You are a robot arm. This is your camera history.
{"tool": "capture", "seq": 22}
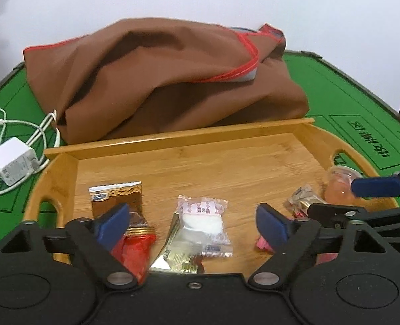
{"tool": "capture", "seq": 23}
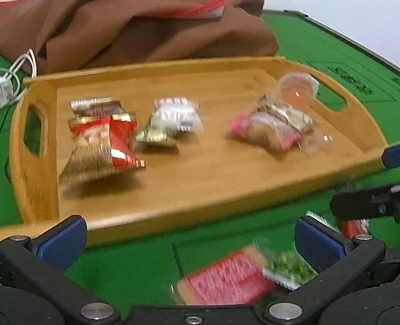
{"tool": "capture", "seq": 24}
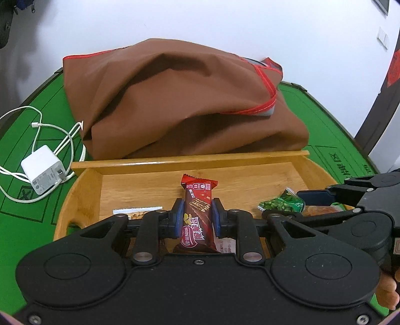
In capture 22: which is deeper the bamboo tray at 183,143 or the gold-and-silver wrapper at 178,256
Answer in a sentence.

I'd go with the bamboo tray.

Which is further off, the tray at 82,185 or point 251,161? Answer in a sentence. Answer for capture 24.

I think point 251,161.

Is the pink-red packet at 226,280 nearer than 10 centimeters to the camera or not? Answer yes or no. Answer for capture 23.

no

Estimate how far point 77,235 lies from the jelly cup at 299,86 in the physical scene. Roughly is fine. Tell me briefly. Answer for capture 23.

roughly 31 centimeters

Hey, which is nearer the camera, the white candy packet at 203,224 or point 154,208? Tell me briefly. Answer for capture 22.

The white candy packet at 203,224, it seems.

